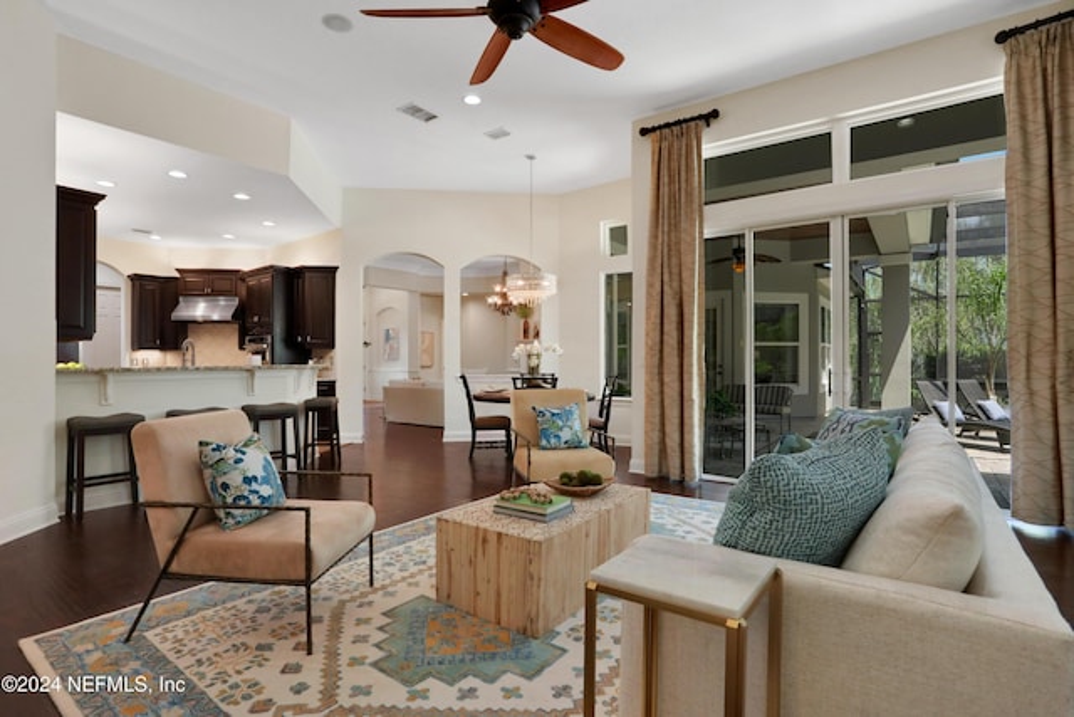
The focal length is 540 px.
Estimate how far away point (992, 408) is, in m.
4.205
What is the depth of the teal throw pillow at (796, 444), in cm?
226.4
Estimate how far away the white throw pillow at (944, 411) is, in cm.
432.8
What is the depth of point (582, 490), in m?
2.982
